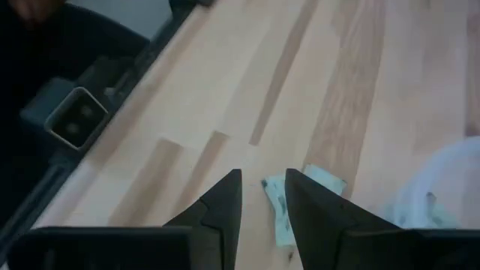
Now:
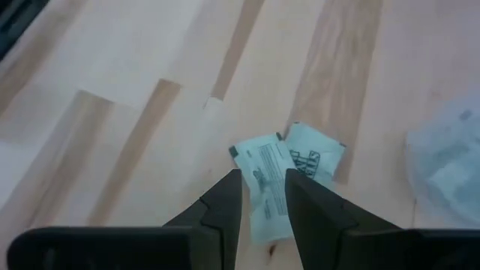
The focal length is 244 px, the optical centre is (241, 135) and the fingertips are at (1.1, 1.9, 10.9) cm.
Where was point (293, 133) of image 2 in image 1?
[307, 172]
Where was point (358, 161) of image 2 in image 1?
[357, 194]
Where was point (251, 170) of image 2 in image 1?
[277, 197]
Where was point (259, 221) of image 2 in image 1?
[281, 232]
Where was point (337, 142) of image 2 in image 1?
[340, 179]
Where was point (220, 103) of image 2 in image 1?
[255, 148]
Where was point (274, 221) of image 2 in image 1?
[291, 232]
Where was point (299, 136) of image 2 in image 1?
[311, 174]
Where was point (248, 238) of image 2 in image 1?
[273, 244]
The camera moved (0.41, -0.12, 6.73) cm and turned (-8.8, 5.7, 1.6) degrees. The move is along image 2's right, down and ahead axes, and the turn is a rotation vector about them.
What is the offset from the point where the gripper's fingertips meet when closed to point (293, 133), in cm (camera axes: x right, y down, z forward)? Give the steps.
Same point in image 1: (307, 172)
Lens distortion: small
Without the rotation = (307, 172) rotated by (8.8, -5.7, -1.6) degrees = (281, 132)
Disparity in x = 281 - 293 = -12 px
Pixels from centre = 281 - 241 = 40 px
Depth = (focal length * move right - pixels from centre * move ahead) / disparity = (244 * 0.41 - 40 * 6.73) / (-12) = (100.04 - 269.2) / (-12) = -169.16 / (-12) = 14.1 cm
Right of the camera = (x - centre x) * depth / focal length = (293 - 241) * 14.1 / 244 = 3.0 cm
Down from the camera = (y - centre y) * depth / focal length = (133 - 135) * 14.1 / 244 = -0.1 cm
From the fingertips = (right, down, depth) - fingertips = (3.0, -0.1, 14.1) - (1.1, 1.9, 10.9) = (1.9, -2.0, 3.2) cm
Between the fingers? no
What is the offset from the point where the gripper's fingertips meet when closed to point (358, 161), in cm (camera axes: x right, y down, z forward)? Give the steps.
Same point in image 1: (357, 194)
Lens distortion: small
Without the rotation = (357, 194) rotated by (8.8, -5.7, -1.6) degrees = (327, 151)
Disparity in x = 327 - 358 = -31 px
Pixels from centre = 327 - 241 = 86 px
Depth = (focal length * move right - pixels from centre * move ahead) / disparity = (244 * 0.41 - 86 * 6.73) / (-31) = (100.04 - 578.78) / (-31) = -478.74 / (-31) = 15.4 cm
Right of the camera = (x - centre x) * depth / focal length = (358 - 241) * 15.4 / 244 = 7.4 cm
Down from the camera = (y - centre y) * depth / focal length = (161 - 135) * 15.4 / 244 = 1.6 cm
From the fingertips = (right, down, depth) - fingertips = (7.4, 1.6, 15.4) - (1.1, 1.9, 10.9) = (6.3, -0.3, 4.5) cm
Between the fingers? no
